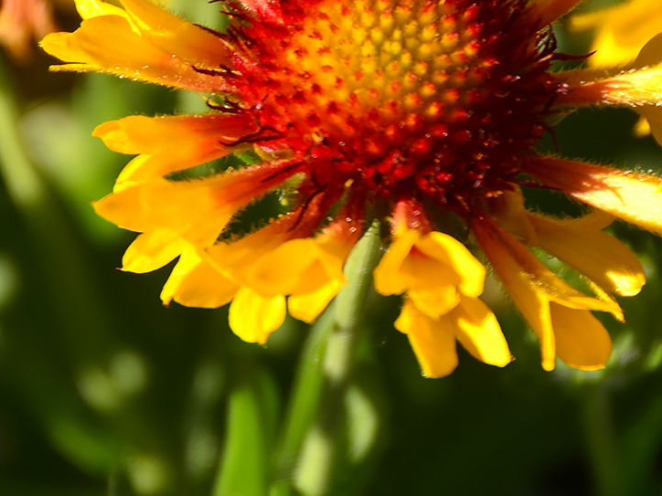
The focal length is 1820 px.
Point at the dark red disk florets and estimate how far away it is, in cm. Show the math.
Position in the image: (396, 78)
Endpoints: (231, 55), (551, 100)
Size in the image = sqrt((551 - 231)**2 + (100 - 55)**2) = 323 px
Physical size ~ 2.7 cm
Distance = focal length * physical size / size in the image = 1820 * 2.7 / 323 = 15.2 cm
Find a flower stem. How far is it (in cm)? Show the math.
Position in the image: (328, 375)
Endpoints: (297, 490), (374, 222)
Size in the image = sqrt((374 - 297)**2 + (490 - 222)**2) = 279 px
Physical size ~ 2.5 cm
Distance = focal length * physical size / size in the image = 1820 * 2.5 / 279 = 16.3 cm
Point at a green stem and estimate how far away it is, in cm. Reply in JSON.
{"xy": [38, 208], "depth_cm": 18.7}
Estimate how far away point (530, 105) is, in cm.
15.8
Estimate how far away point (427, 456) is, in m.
0.214
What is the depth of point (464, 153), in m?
0.153
